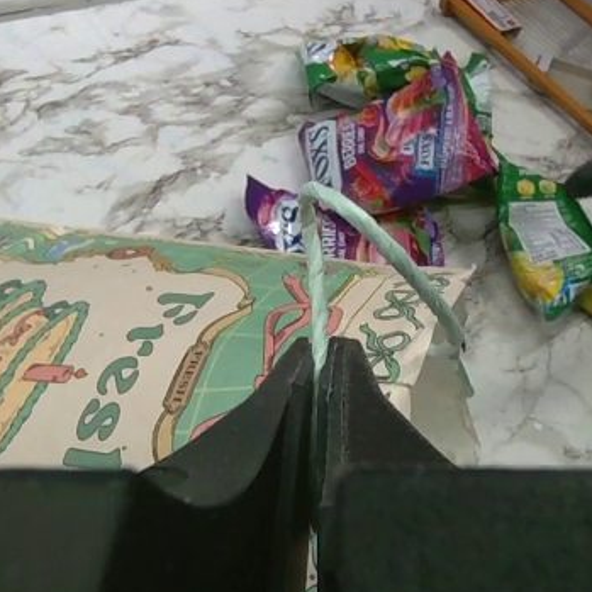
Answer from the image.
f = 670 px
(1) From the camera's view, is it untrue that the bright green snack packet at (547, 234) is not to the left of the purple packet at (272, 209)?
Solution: no
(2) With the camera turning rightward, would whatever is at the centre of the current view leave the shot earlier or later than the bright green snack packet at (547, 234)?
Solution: earlier
